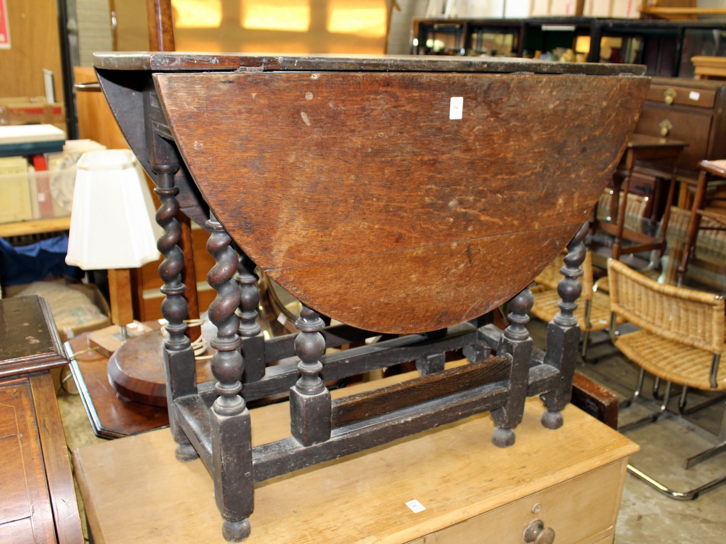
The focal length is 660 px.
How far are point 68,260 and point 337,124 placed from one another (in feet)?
3.18

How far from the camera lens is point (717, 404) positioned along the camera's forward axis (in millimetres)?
3129

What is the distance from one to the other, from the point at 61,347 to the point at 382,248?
63cm

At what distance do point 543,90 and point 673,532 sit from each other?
1749 mm

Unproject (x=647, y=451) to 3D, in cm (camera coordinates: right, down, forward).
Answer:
(119, 75, 275)

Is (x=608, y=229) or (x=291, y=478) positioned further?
(x=608, y=229)

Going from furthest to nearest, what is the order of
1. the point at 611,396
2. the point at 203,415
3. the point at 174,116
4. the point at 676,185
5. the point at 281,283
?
the point at 676,185
the point at 611,396
the point at 203,415
the point at 281,283
the point at 174,116

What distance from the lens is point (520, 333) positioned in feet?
5.09

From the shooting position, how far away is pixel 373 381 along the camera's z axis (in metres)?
1.91

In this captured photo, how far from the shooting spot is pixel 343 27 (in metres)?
1.95

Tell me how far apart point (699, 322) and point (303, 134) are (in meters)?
1.92

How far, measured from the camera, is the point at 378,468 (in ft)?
4.89

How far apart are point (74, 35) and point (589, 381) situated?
3362 millimetres

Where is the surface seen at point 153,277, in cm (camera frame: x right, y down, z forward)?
(-81, 2, 258)

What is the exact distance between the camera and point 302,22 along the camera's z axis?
190 cm

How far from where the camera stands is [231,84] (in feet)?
3.37

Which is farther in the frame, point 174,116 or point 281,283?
point 281,283

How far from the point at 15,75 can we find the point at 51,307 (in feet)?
5.14

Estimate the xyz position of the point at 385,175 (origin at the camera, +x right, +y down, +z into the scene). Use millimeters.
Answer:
(42, -175, 1200)

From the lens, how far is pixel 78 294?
2.76 m

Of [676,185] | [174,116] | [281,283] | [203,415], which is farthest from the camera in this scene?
[676,185]

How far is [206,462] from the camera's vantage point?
1328 millimetres

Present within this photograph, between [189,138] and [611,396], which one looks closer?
[189,138]
